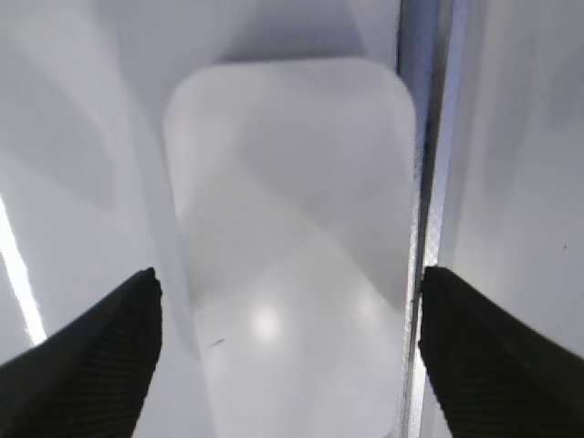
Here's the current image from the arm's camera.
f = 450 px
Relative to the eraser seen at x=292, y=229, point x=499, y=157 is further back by 31 millimeters.
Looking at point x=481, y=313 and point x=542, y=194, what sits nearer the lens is point x=481, y=313.
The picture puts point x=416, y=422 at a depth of 204 millimeters.
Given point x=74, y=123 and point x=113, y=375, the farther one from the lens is point x=74, y=123.
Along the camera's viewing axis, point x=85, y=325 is 90 millimeters out.
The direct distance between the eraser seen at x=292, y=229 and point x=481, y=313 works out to 55 millimeters.
